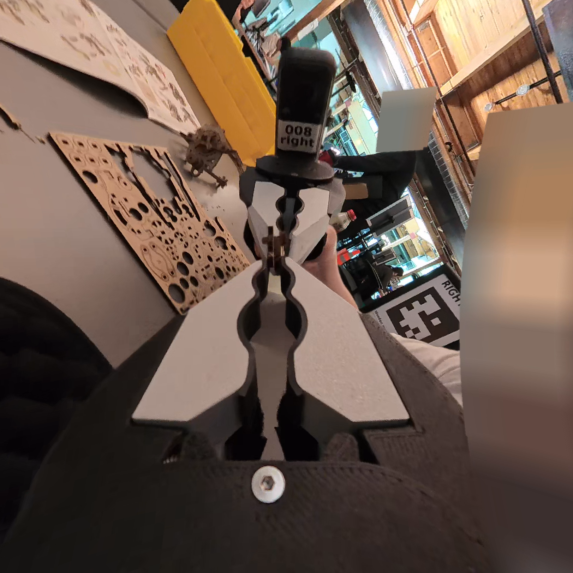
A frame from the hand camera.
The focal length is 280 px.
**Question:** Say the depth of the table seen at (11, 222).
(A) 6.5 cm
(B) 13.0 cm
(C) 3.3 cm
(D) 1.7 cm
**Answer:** B

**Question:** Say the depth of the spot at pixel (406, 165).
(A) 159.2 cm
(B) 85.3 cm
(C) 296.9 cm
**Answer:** A

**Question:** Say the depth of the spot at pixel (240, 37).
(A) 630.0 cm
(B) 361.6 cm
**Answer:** B

